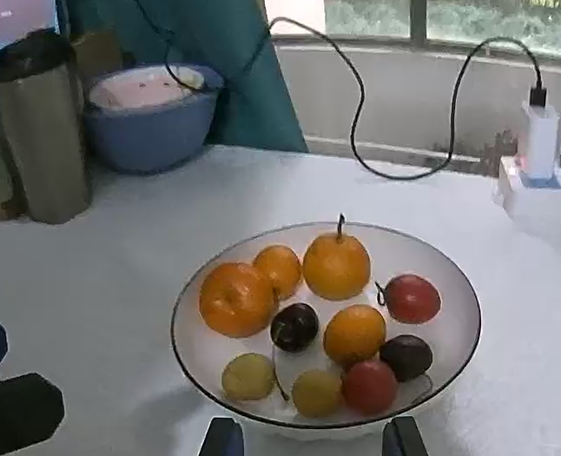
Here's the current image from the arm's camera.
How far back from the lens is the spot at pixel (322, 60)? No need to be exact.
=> 1.97 metres
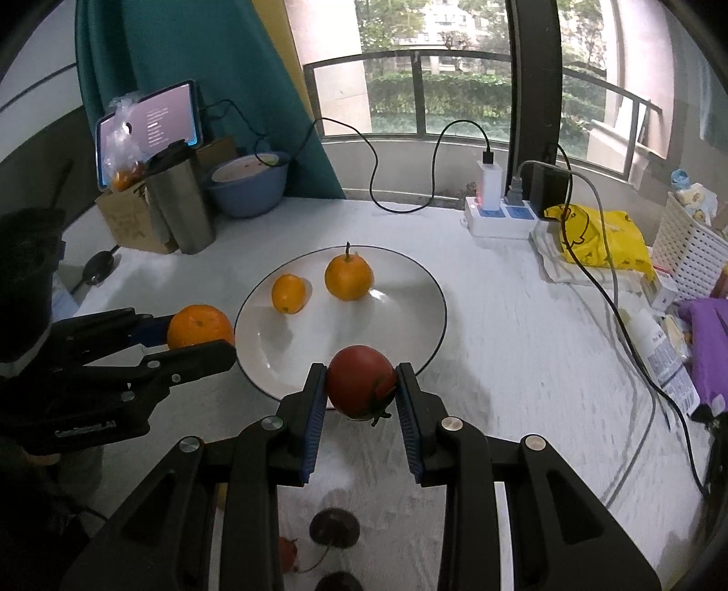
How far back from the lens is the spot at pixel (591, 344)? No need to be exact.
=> 0.19 metres
